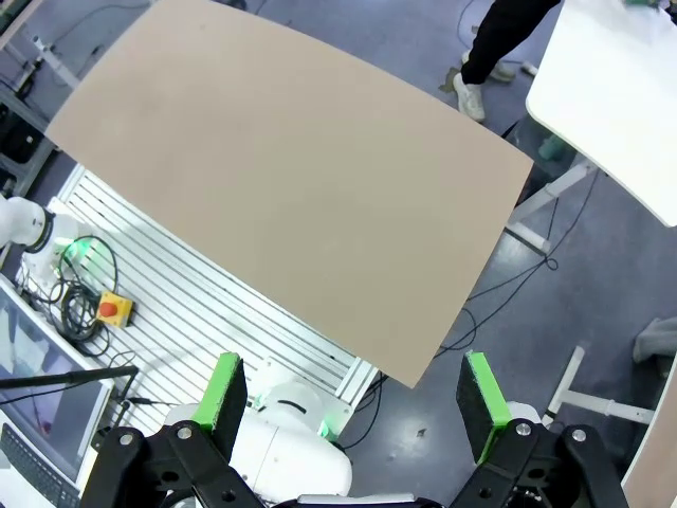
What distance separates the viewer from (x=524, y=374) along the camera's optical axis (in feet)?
5.235

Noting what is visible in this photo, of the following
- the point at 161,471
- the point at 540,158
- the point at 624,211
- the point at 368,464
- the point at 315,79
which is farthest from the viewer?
the point at 624,211

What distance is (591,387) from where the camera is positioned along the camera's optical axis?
1.575 m

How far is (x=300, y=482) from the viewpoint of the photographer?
1.524ft

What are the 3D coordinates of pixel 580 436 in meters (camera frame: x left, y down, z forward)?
(-0.069, 0.050, 0.087)

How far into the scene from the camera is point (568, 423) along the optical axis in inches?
60.25

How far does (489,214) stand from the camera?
2.612 ft

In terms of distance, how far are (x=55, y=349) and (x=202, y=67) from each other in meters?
0.842

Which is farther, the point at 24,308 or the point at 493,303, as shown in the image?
the point at 493,303

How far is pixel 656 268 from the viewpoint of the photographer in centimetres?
167.6

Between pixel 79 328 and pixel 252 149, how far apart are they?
0.679 meters

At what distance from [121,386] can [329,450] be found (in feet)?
2.170

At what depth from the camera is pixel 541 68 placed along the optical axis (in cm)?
88.1

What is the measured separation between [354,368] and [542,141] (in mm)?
1156

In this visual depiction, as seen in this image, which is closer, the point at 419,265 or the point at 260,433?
the point at 260,433

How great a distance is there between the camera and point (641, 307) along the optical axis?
5.379 ft

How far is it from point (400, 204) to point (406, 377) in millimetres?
355

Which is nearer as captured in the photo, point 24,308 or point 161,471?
point 161,471

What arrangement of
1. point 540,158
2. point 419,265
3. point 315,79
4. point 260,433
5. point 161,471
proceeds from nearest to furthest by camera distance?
point 161,471
point 260,433
point 419,265
point 315,79
point 540,158

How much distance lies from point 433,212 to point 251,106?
0.483 metres

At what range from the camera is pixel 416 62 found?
186.7 cm

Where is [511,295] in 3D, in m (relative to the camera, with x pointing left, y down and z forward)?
(-0.790, 0.154, 1.658)

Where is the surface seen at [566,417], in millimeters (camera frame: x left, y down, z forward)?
(-1097, 753, 1536)
